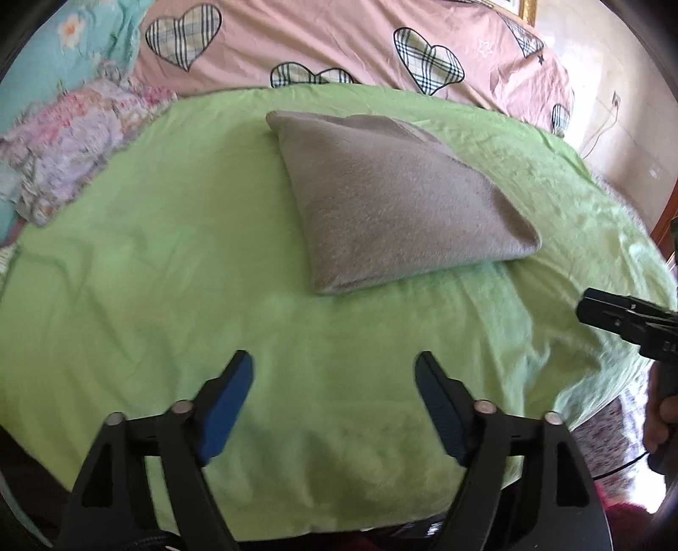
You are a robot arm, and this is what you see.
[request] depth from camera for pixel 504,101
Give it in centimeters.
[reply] 50.3 cm
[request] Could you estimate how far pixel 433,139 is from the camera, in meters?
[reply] 0.318 m
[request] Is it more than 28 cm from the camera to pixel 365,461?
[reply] no
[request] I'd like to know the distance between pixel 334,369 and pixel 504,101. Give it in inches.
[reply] 33.6 in
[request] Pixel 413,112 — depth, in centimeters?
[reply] 46.6 cm
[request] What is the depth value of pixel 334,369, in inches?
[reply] 5.8 in
